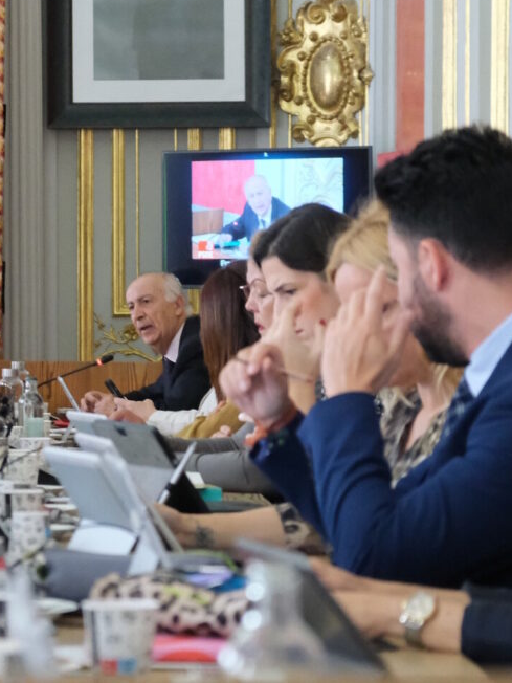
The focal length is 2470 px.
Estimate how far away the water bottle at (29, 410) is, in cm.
660.0
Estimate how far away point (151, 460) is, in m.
4.978
